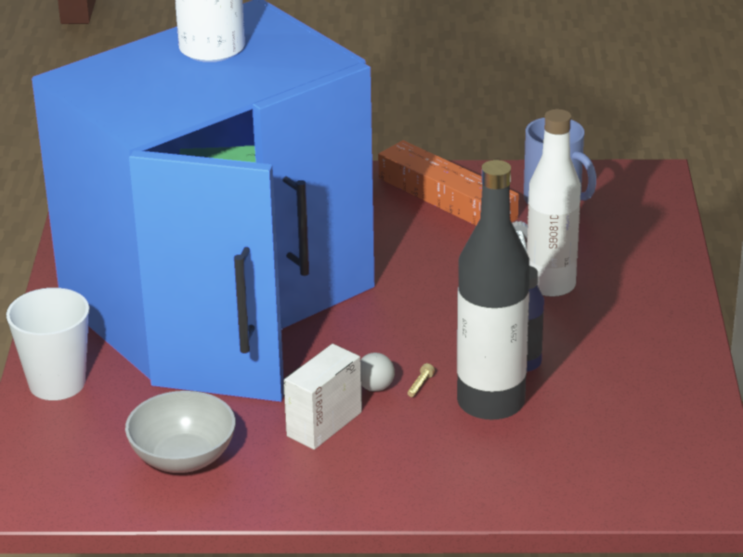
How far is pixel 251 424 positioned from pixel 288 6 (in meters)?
2.678

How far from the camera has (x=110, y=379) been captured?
2.250 m

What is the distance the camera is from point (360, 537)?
2031mm

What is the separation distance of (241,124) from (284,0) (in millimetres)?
2372

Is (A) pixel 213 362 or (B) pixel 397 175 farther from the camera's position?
(B) pixel 397 175

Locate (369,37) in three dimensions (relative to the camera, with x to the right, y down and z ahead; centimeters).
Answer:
(-0.5, -55.9, 459.2)

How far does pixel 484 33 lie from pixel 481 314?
8.444ft

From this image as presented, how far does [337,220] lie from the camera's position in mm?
2299

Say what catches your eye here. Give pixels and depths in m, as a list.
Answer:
- box (436,181): 2.522 m

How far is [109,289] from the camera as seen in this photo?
2250 mm

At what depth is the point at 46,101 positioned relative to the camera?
2.199 meters

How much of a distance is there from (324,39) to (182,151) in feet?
0.706

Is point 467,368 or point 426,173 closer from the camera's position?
point 467,368

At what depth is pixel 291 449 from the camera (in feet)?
7.024

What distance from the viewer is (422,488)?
208.4 centimetres

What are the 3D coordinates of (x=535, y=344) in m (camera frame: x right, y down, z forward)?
(0.185, 0.075, 2.233)

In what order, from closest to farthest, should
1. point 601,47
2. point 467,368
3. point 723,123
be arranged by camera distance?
1. point 467,368
2. point 723,123
3. point 601,47

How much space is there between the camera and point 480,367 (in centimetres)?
214.1
